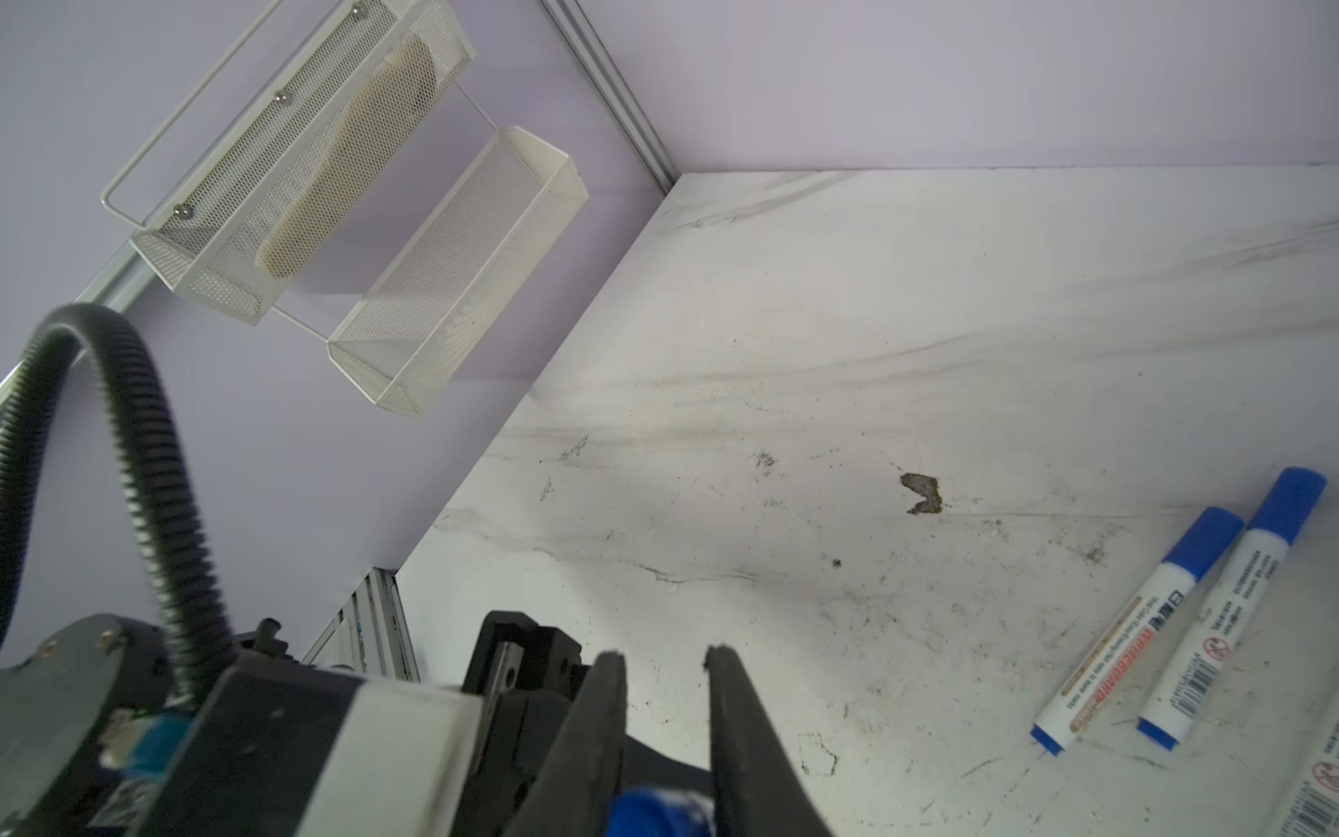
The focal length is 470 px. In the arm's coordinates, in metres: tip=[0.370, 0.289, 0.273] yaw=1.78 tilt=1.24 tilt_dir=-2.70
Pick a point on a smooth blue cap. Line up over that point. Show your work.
Smooth blue cap: at (1211, 533)
Going straight down, the gripper lands at: (909, 768)
Gap right in the picture ≈ 0.167 m
Gap up in the picture ≈ 0.078 m
Picture right, in the arm's axes = (cos(yaw), sin(yaw)) = (cos(1.78), sin(1.78)) = (-0.208, 0.978)
Picture up, in the arm's axes = (-sin(yaw), cos(yaw)) = (-0.978, -0.208)
Move = gap right × picture right + gap up × picture up = 0.167 × (-0.208, 0.978) + 0.078 × (-0.978, -0.208) = (-0.111, 0.147) m
Target = tip + move = (0.370, 0.289) + (-0.111, 0.147) = (0.259, 0.436) m
Distance to move = √((-0.111)² + 0.147²) = 0.184 m
Lined up already (within 0.02 m)? 0.184 ≥ 0.02, so no
